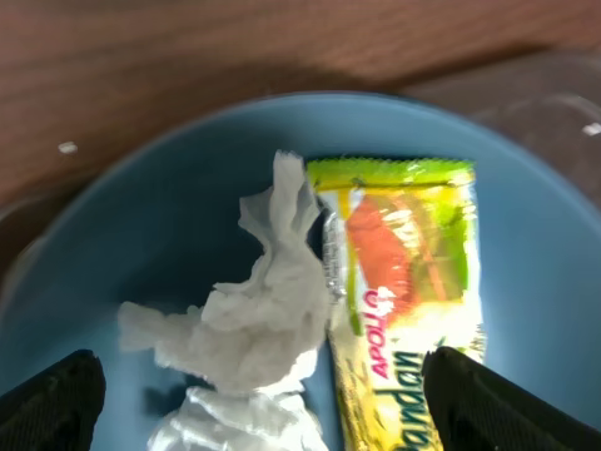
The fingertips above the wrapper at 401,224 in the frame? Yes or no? No.
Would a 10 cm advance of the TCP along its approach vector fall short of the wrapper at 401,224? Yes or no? No
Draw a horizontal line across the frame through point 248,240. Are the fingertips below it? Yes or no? Yes.
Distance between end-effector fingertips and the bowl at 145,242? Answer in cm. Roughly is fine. Roughly 7 cm.
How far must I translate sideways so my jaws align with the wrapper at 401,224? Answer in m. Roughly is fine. My estimate is 0.05 m to the right.
